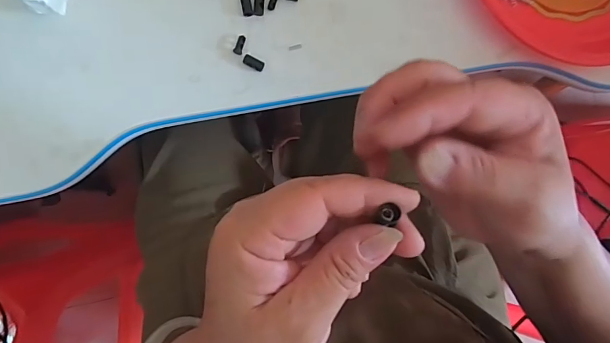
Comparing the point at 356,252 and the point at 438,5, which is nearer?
the point at 356,252

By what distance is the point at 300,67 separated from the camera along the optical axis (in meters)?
0.37

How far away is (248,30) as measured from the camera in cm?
36.6

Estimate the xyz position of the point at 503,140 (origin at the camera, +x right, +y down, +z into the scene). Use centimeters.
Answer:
(8.6, -1.3, 17.6)

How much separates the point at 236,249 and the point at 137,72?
0.26 meters

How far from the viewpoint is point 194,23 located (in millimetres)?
365

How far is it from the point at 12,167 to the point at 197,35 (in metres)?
0.19

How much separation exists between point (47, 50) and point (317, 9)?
23.9 centimetres

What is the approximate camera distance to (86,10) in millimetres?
359

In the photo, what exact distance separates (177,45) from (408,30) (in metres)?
0.21

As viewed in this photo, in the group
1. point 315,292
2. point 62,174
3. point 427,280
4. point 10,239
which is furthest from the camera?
point 10,239

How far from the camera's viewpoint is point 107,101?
35.8 cm

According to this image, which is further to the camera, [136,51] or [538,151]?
[136,51]

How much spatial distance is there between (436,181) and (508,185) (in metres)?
0.03

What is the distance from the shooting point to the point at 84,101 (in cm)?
35.5

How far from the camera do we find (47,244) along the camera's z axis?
2.684 ft

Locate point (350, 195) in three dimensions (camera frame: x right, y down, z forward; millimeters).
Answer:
(18, 10, 162)

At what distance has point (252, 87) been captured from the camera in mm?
362

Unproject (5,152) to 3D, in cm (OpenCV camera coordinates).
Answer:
(-25.2, -1.6, 34.4)

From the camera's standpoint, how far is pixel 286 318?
0.528 ft

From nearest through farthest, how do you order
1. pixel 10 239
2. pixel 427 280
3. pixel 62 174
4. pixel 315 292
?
1. pixel 315 292
2. pixel 62 174
3. pixel 427 280
4. pixel 10 239
